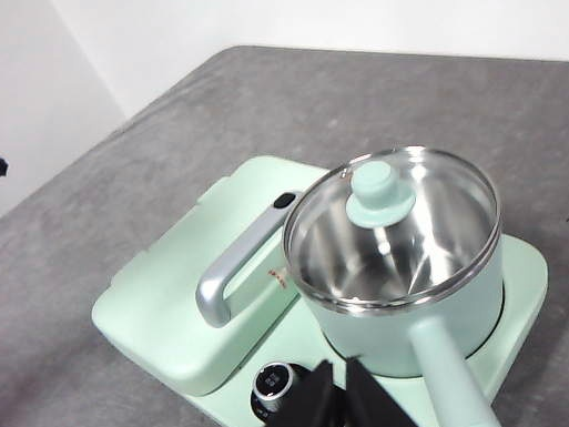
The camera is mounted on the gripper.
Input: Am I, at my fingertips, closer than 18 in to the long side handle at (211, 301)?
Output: yep
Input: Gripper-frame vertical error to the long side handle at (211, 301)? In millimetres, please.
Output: You'd move 105 mm down.
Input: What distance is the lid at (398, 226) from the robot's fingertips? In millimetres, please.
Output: 227 mm from the fingertips.
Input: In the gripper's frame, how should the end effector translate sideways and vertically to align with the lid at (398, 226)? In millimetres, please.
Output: It's 42 mm right and 33 mm down.
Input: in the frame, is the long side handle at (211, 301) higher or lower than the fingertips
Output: The long side handle at (211, 301) is higher in the frame.
